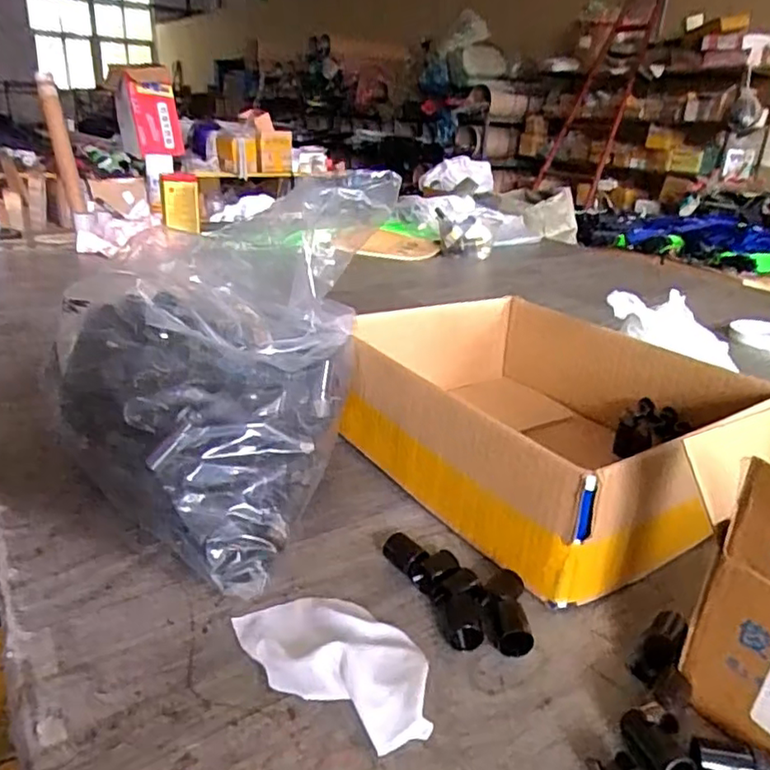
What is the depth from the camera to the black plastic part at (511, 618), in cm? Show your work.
Opposite edges: (499, 569), (516, 657)
True size parallel to the image plane ≈ 6.0 cm
Size in pixels = √((516 − 499)² + (657 − 569)²) = 90 px
Focal length ≈ 630 px
Depth = focal length × true size / size in pixels = 630 × 6.0 / 90 = 42.0 cm
